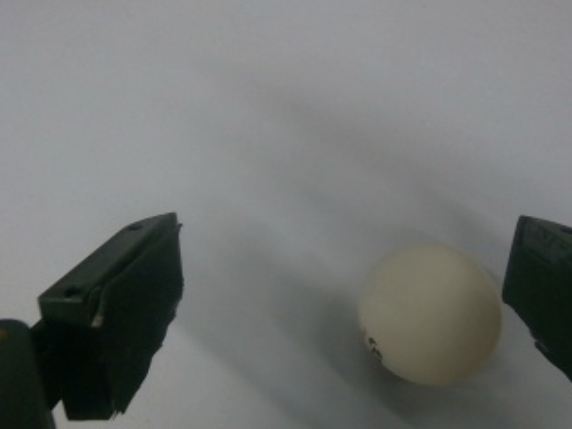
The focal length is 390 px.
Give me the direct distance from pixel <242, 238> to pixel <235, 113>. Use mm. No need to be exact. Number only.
59
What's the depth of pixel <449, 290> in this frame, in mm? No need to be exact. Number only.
98
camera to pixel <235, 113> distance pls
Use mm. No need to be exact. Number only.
176
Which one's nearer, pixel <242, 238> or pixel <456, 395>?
pixel <456, 395>
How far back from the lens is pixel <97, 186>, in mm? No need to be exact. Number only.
168
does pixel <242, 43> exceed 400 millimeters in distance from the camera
No
